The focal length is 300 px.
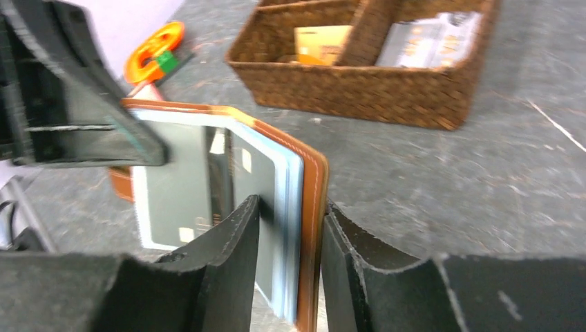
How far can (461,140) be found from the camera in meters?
0.271

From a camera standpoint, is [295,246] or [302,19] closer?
[295,246]

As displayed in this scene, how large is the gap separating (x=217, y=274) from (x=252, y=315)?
0.242 metres

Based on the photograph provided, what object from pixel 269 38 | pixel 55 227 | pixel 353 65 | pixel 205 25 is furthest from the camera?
pixel 205 25

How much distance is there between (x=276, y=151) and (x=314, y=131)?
226 millimetres

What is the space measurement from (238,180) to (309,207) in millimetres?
60

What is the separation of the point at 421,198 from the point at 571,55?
186 mm

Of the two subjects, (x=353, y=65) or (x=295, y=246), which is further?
(x=353, y=65)

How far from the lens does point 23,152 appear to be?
6.96 inches

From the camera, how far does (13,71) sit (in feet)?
0.540

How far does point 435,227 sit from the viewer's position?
24.6 cm

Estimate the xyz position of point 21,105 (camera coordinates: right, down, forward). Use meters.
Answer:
(-0.154, -0.035, 0.169)

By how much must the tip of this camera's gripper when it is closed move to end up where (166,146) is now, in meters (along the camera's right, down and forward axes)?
(-0.075, -0.029, 0.032)

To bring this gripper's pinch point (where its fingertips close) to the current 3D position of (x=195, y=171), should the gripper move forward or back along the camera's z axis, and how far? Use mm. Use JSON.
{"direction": "forward", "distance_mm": 33}

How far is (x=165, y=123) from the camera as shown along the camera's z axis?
0.178m

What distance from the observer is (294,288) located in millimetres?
133

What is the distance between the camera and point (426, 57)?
1.050 ft

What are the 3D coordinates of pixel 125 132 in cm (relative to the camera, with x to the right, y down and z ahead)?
(-9.9, -2.1, 17.7)

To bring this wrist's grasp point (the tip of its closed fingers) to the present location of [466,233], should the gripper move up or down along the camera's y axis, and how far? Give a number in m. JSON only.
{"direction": "down", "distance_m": 0.036}

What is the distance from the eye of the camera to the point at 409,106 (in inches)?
10.67

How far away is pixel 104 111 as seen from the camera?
0.175m

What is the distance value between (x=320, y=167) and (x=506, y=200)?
0.653 ft

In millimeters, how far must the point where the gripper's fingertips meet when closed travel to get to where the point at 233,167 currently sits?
44

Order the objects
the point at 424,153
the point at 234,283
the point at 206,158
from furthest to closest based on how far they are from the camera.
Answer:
the point at 424,153 > the point at 206,158 > the point at 234,283

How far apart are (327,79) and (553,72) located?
20.1cm

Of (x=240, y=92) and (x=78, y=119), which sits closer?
(x=78, y=119)

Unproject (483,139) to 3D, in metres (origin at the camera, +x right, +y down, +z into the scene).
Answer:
(0.170, -0.025, 0.263)
